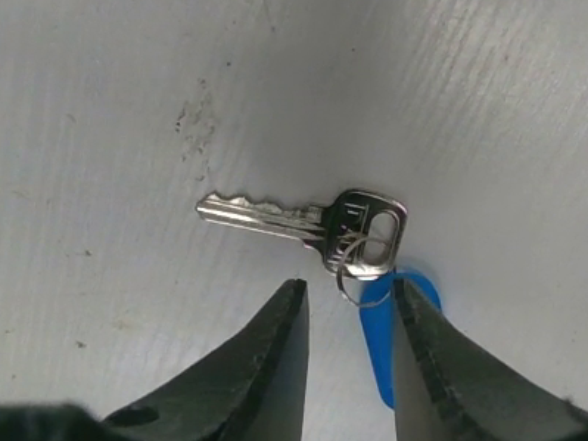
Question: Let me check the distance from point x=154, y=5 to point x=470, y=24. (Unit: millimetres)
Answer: Approximately 73 millimetres.

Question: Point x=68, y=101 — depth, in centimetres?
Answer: Approximately 16 centimetres.

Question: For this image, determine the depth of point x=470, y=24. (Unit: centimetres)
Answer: Approximately 14 centimetres.

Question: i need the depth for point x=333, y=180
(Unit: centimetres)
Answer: Approximately 16 centimetres.

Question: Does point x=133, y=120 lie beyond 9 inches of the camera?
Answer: No.

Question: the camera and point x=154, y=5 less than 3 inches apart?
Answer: No.

